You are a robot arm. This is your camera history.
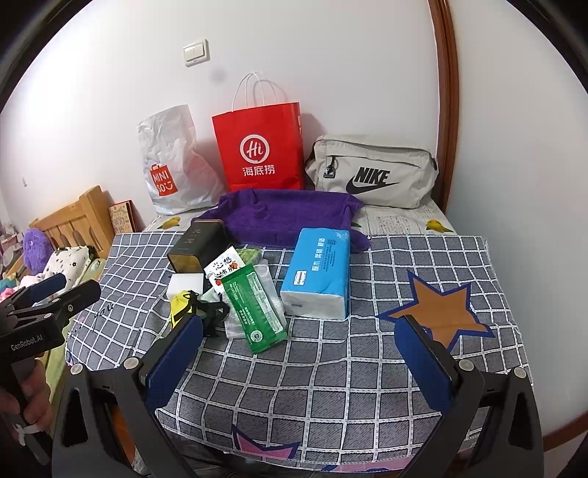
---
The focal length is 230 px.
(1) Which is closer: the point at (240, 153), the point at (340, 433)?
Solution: point at (340, 433)
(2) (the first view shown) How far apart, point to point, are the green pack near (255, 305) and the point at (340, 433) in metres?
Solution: 0.204
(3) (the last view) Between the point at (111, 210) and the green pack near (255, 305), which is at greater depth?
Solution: point at (111, 210)
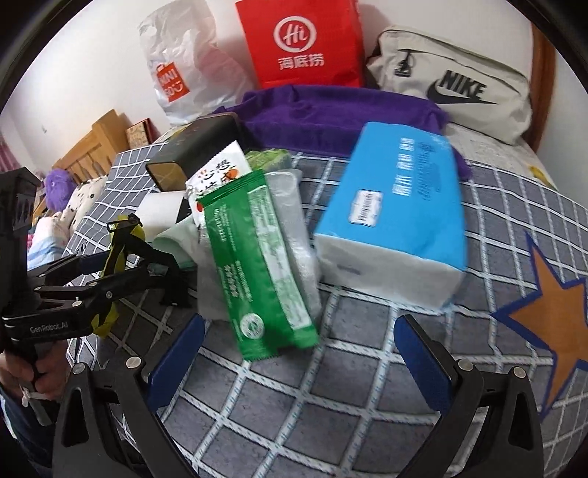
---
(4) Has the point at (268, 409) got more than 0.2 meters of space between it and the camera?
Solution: No
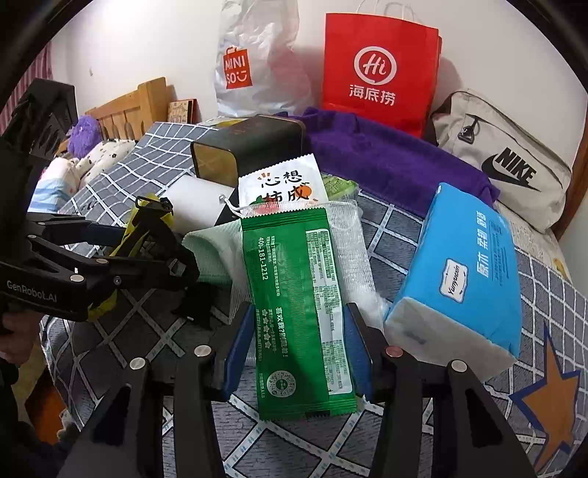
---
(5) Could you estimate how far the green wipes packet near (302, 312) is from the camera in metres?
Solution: 0.118
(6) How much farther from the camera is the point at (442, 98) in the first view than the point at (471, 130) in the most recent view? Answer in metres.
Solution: 0.220
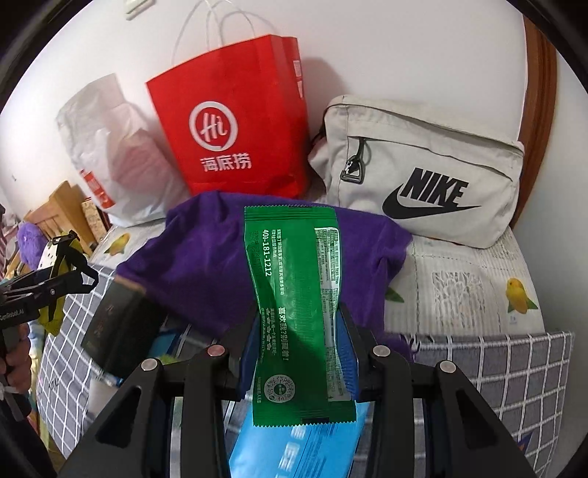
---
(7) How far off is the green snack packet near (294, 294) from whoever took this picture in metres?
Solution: 0.114
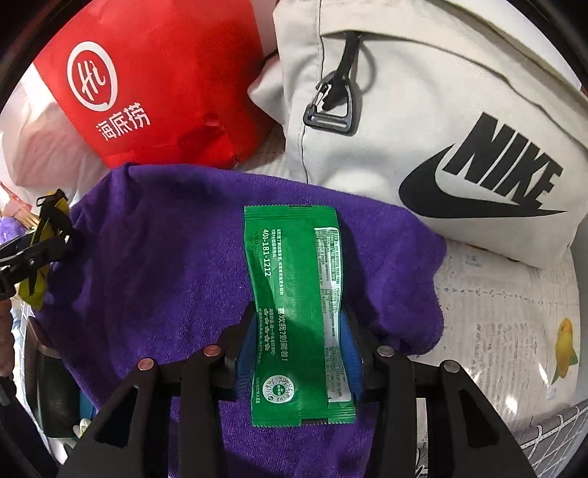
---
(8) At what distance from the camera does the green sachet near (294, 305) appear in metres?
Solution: 0.109
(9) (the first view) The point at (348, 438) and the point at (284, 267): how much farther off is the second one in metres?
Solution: 0.237
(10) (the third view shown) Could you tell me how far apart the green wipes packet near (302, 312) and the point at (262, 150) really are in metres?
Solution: 0.170
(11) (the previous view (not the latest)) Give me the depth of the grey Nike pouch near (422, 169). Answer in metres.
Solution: 0.243
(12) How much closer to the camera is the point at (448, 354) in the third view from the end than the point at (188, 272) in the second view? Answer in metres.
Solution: 0.085
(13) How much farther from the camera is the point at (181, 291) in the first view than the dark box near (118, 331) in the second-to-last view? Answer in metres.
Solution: 0.138
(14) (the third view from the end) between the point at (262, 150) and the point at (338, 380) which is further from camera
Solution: point at (262, 150)
